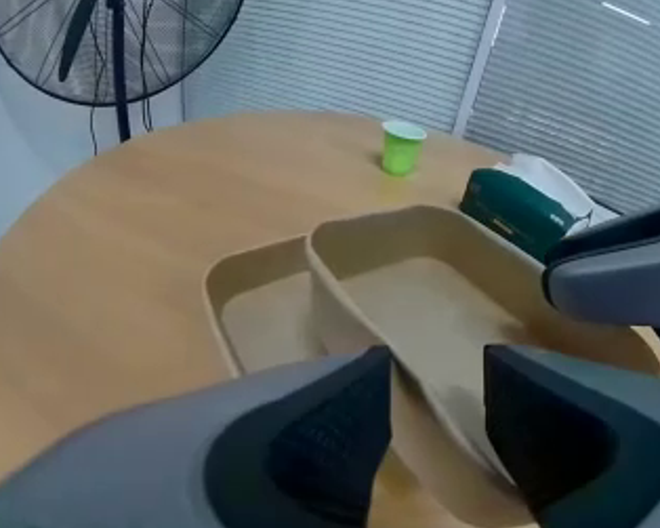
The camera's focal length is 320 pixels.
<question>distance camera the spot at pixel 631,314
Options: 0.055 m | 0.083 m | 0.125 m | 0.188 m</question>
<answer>0.083 m</answer>
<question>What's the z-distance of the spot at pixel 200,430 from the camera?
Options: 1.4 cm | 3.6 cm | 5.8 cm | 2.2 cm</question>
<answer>5.8 cm</answer>
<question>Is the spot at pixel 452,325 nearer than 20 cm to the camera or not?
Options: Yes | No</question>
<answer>Yes</answer>
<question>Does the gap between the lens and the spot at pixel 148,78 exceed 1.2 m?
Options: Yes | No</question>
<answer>No</answer>
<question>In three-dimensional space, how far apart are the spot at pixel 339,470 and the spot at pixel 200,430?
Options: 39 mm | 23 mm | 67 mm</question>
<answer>39 mm</answer>
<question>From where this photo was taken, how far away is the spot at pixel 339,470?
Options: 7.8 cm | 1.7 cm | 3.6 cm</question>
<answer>7.8 cm</answer>
